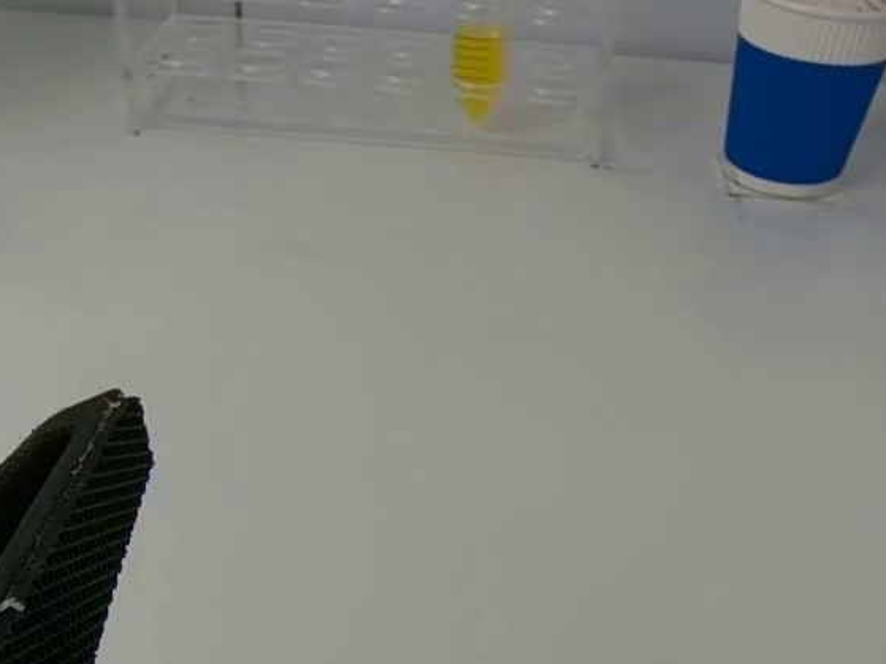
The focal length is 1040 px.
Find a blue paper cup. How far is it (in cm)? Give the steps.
Position in the image: (812, 57)
Opposite edges: (734, 73), (875, 90)
Size in the image = √((875 − 734)² + (90 − 73)²) = 142 px
Physical size ≈ 6.3 cm
Distance = focal length × physical size / size in the image = 1040 × 6.3 / 142 = 46.1 cm
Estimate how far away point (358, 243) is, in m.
0.437
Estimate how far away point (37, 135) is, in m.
0.503
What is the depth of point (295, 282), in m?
0.408
